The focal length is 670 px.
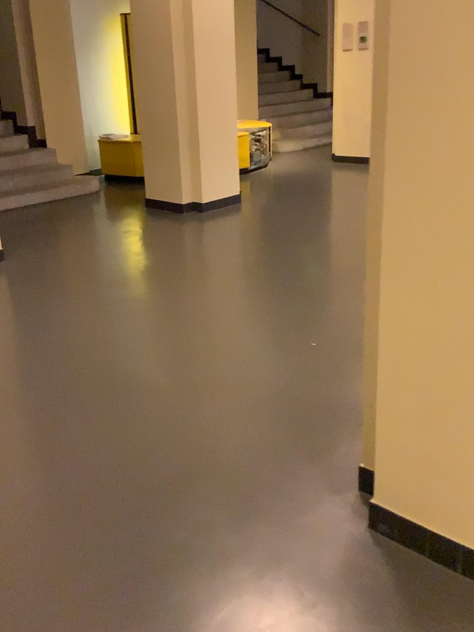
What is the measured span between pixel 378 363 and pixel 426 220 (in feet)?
1.79

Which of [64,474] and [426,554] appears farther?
[64,474]

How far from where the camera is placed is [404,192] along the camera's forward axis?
1.75 metres

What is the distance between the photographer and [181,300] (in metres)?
4.05

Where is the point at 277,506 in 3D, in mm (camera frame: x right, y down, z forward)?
(130, 620, 2229)

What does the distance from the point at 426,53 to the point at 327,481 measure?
1437mm

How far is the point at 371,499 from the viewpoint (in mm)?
2089

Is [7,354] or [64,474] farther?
[7,354]

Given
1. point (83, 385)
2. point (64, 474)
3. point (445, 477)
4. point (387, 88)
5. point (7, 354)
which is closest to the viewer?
point (387, 88)

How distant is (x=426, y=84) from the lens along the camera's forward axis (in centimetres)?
158

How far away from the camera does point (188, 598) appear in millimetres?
1863

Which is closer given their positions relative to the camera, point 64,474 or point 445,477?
point 445,477

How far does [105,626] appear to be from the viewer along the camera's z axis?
178 cm

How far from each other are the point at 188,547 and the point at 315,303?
2113 mm

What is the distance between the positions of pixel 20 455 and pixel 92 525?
0.54 meters

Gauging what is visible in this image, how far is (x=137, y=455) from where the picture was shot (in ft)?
8.30

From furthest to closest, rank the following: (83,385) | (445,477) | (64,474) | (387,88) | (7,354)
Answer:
(7,354), (83,385), (64,474), (445,477), (387,88)

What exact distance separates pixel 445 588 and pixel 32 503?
51.5 inches

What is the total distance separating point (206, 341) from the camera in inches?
137

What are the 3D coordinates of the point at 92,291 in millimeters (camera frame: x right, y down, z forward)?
(-920, -161, 4267)

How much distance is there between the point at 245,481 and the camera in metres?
2.36

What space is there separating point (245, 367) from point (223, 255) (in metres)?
1.76

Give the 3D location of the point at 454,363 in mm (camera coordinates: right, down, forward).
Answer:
(557, 122, 1743)
